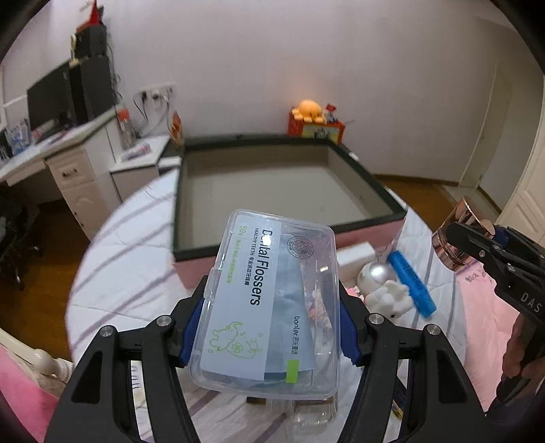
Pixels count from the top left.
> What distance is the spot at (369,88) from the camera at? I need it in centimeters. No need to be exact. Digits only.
118
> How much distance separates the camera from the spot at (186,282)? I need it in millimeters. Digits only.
197
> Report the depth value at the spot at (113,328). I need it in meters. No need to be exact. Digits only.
0.06
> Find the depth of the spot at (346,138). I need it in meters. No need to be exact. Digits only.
1.47
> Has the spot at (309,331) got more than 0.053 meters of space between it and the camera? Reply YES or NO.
YES
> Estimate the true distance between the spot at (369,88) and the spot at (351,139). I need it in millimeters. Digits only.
461
